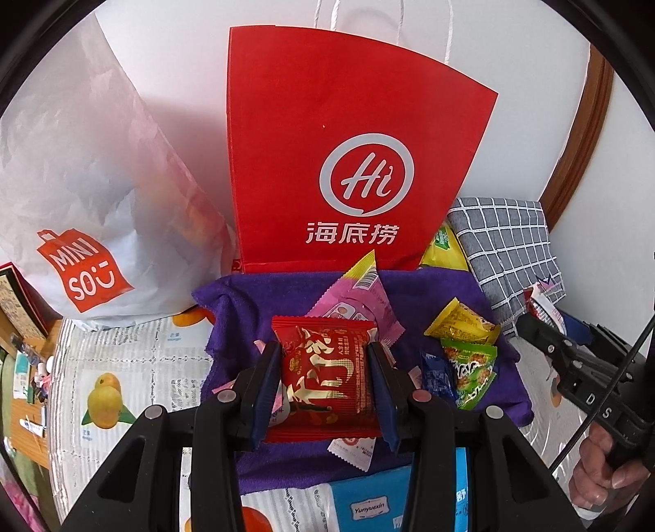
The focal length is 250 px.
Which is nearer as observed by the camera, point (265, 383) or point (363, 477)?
point (265, 383)

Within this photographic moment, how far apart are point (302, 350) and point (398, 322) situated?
21.3 cm

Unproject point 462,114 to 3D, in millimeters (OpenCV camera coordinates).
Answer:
(119, -145, 154)

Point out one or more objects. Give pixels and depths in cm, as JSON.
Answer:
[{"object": "red snack packet", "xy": [326, 383], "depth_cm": 9.6}, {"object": "purple cloth", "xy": [229, 311], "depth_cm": 23.7}]

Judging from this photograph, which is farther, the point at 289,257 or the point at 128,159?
the point at 289,257

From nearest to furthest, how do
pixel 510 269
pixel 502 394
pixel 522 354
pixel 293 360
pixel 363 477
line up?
pixel 293 360 → pixel 363 477 → pixel 502 394 → pixel 522 354 → pixel 510 269

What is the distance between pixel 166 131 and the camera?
21.4 centimetres

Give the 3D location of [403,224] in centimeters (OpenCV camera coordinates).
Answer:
(8.3, -6.2, 24.6)

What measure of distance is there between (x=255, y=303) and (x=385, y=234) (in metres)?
0.157

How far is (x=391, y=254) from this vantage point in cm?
28.0

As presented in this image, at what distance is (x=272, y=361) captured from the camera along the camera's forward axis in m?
0.094

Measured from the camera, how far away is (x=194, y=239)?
0.692 ft

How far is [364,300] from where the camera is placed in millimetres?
215

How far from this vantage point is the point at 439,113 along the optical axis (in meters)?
0.153

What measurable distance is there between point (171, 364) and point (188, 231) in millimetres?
137

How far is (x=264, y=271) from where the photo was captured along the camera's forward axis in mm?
266

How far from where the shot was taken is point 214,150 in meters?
0.254

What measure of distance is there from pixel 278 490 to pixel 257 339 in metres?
0.155
